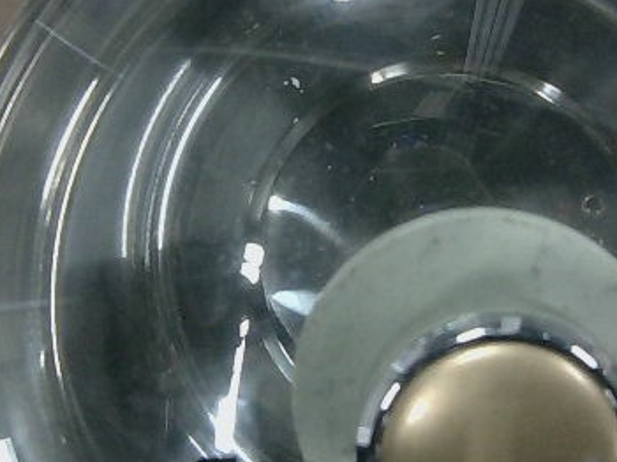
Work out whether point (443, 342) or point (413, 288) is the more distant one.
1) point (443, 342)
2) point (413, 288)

2) point (413, 288)

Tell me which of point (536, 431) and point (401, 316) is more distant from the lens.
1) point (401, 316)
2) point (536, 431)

1) point (401, 316)

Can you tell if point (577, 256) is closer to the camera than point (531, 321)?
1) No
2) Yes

1) No

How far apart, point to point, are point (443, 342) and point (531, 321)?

14mm

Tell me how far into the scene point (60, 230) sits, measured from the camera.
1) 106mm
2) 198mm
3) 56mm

2) 198mm

